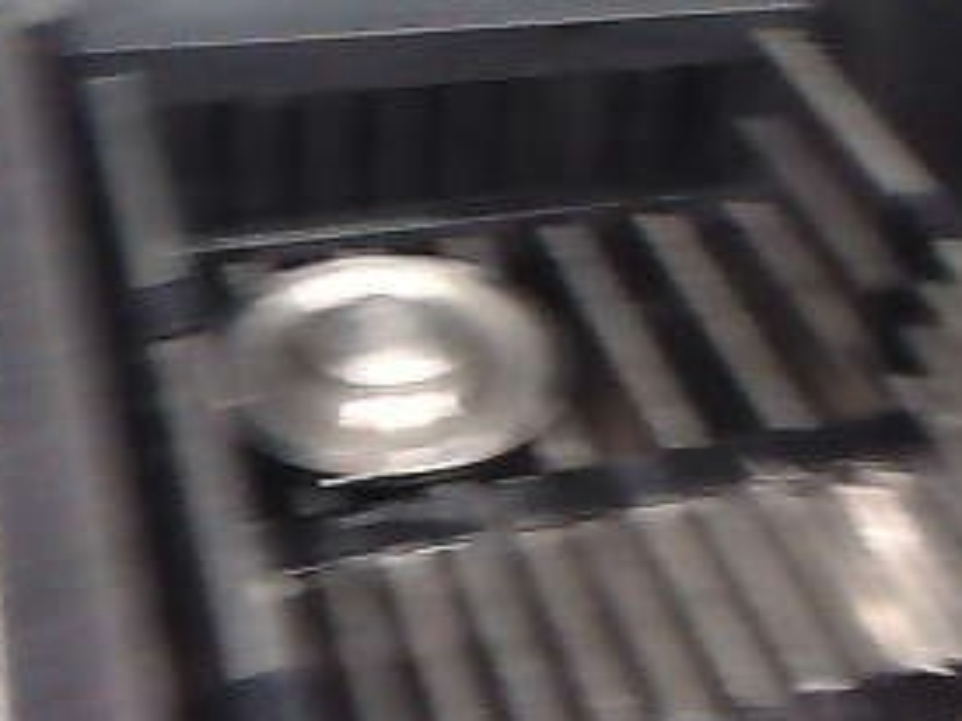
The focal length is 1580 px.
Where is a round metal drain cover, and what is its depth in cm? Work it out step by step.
Pixel: (383, 362)
Endpoints: (242, 377), (556, 351)
Size in the image = sqrt((556 - 242)^2 + (377 - 351)^2) = 315 px
True size ≈ 8.0 cm
Depth = focal length * true size / size in the image = 1580 * 8.0 / 315 = 40.1 cm
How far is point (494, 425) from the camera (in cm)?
39.4
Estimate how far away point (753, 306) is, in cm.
49.0
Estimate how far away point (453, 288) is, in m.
0.43
